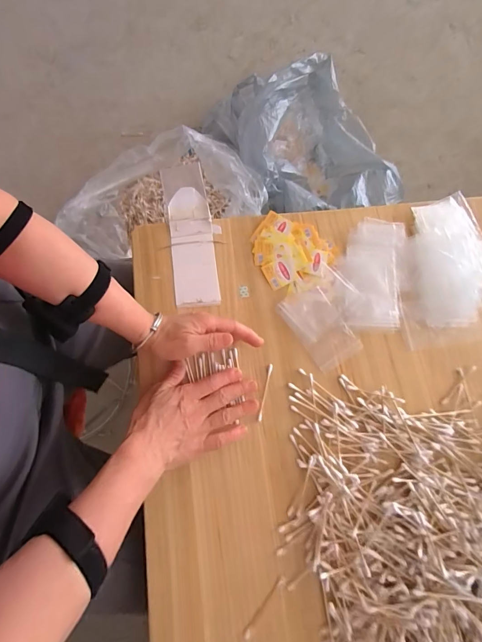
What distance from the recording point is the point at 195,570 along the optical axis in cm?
48.2

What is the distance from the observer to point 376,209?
537 mm

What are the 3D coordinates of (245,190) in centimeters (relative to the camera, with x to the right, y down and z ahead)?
(0.9, -31.8, 77.8)

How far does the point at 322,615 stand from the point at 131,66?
4.959 ft

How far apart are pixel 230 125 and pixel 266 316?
803mm

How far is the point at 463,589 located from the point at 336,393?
7.76 inches

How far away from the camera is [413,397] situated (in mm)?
522

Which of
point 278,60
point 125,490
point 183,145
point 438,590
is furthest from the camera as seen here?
point 278,60

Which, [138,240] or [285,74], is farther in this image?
[285,74]

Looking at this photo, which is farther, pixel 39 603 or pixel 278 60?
pixel 278 60

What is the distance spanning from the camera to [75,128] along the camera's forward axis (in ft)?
3.683

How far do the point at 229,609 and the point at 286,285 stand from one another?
366 mm

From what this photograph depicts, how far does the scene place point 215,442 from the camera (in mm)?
457

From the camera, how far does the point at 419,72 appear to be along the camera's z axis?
1186mm

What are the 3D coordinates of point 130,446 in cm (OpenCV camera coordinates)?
(-11.9, 11.9, 39.4)

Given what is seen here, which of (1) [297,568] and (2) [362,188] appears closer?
(1) [297,568]

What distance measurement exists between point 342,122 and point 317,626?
1.096 meters

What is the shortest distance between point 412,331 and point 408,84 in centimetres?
115.0

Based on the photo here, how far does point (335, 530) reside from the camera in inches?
19.26

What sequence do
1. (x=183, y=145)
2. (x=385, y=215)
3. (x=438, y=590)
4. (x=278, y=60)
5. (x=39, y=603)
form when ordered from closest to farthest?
(x=39, y=603) → (x=438, y=590) → (x=385, y=215) → (x=183, y=145) → (x=278, y=60)

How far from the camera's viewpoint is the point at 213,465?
0.498 meters

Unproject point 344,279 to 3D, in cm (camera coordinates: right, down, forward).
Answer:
(14.1, -7.1, 51.4)

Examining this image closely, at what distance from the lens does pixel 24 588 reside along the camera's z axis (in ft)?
1.005
